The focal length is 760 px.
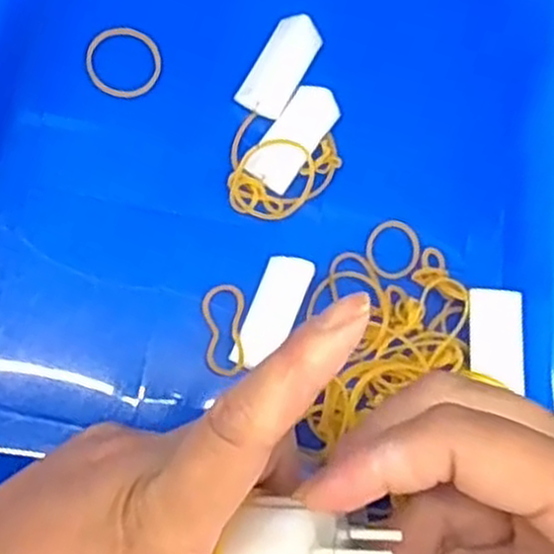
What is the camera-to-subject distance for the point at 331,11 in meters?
0.353

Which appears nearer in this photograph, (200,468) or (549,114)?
(200,468)

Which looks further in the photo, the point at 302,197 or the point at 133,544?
the point at 302,197

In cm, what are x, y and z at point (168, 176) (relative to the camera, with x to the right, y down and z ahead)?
(-4.6, -4.2, 31.2)

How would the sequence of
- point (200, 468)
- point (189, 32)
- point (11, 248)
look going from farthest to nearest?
point (189, 32) > point (11, 248) > point (200, 468)

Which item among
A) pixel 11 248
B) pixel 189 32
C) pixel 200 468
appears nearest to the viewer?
pixel 200 468

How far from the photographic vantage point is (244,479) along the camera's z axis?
18.8 centimetres

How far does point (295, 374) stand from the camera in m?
0.184

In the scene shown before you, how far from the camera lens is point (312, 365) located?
0.604 feet

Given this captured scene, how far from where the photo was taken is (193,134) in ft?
1.042

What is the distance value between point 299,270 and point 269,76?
86 mm

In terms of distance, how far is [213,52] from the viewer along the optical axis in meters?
0.329

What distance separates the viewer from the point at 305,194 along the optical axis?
31.9 centimetres

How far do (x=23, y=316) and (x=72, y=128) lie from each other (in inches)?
3.17

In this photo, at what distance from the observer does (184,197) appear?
0.312m

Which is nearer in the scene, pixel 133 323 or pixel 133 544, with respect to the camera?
pixel 133 544

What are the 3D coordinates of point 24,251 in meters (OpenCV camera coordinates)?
(-0.101, -0.010, 0.292)

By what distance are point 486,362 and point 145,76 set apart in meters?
0.178

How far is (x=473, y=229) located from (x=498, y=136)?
0.044 meters

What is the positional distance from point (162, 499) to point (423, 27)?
0.850 feet

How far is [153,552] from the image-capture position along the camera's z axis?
18.8cm

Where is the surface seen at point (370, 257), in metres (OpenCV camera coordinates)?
(0.037, -0.009, 0.323)

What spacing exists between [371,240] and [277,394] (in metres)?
0.153
